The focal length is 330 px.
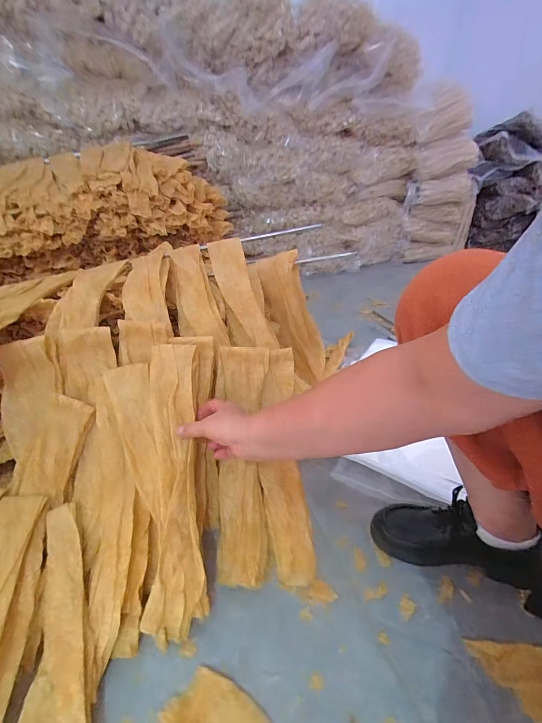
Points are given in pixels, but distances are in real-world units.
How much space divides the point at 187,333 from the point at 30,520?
0.35 meters

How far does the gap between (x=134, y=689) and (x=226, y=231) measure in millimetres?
1023

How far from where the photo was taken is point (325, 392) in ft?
1.16

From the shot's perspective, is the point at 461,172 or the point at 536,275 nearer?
the point at 536,275

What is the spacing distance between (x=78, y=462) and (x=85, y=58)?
4.103ft

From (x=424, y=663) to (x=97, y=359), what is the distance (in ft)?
2.05

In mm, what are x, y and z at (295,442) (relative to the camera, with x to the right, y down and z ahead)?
(27, 91, 373)

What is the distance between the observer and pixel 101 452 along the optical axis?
491 mm

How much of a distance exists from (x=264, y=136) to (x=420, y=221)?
957 millimetres

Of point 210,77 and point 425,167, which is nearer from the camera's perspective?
point 210,77

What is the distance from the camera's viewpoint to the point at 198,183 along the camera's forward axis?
0.98 meters

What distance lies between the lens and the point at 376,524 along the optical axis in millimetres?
560

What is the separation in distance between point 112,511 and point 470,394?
478mm

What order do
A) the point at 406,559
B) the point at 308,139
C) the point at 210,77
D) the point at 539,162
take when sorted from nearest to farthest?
the point at 406,559
the point at 210,77
the point at 308,139
the point at 539,162

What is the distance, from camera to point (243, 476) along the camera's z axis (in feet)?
1.74

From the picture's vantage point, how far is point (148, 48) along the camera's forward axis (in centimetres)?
105.5

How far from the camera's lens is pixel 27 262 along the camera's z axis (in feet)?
2.74

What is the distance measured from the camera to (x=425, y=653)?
451 millimetres

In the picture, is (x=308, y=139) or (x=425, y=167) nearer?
(x=308, y=139)

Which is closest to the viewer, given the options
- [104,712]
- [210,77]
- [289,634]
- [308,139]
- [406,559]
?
[104,712]

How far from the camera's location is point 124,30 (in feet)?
3.32

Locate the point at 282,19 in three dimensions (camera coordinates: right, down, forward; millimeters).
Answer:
(38, -1176, 1145)

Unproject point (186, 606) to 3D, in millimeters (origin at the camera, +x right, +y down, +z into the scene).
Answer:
(-107, 312, 424)
